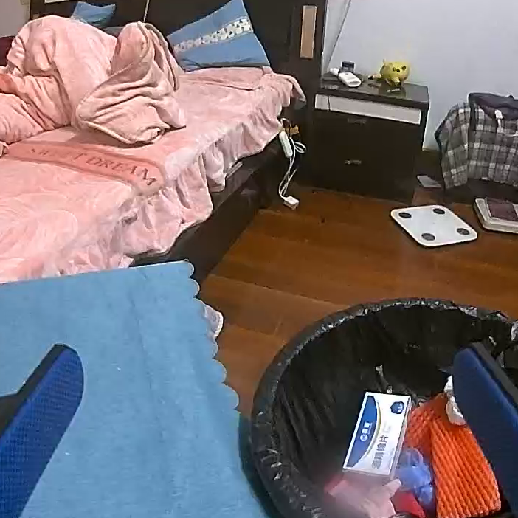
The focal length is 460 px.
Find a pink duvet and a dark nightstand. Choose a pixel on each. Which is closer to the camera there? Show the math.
Pink duvet: at (33, 219), depth ~ 81.0 cm
Dark nightstand: at (369, 129), depth ~ 184.9 cm
Depths: 81.0 < 184.9
Answer: pink duvet
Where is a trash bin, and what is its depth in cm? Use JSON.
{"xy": [398, 346], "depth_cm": 52.5}
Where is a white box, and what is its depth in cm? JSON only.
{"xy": [377, 439], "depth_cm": 45.2}
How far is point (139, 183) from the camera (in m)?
1.020
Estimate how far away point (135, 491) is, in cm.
31.7
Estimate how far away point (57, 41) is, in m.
1.230
